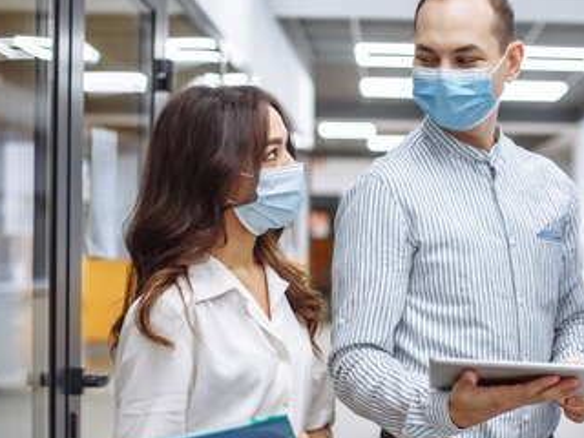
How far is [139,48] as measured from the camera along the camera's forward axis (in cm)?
315

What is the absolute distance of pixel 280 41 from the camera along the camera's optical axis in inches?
263

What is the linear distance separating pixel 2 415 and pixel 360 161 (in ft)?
35.1

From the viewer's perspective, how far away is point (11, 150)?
7.42 metres

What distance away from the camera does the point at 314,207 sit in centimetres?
1700

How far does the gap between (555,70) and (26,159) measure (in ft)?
22.5

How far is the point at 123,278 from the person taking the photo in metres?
4.83

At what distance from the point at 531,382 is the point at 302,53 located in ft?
23.4

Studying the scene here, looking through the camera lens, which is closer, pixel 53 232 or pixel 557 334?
pixel 557 334

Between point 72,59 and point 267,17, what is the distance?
12.4ft

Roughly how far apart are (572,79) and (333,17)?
378 cm

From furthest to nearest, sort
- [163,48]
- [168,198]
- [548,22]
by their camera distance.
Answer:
[548,22]
[163,48]
[168,198]

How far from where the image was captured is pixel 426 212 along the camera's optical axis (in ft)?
4.99

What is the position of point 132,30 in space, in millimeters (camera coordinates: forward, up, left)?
(3089, 623, 521)

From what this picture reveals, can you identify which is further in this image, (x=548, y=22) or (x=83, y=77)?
(x=548, y=22)

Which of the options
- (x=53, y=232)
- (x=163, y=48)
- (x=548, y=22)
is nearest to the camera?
(x=53, y=232)

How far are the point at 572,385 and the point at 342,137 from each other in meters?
12.9

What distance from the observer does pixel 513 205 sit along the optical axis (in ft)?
5.21

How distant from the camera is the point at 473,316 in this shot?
1.49 meters

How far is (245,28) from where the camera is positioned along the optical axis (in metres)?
5.04

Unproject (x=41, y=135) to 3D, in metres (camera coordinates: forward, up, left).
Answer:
(2.27, 0.20, 0.60)

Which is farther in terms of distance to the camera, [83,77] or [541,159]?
[83,77]

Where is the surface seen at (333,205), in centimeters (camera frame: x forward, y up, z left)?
(1696, 26, -79)
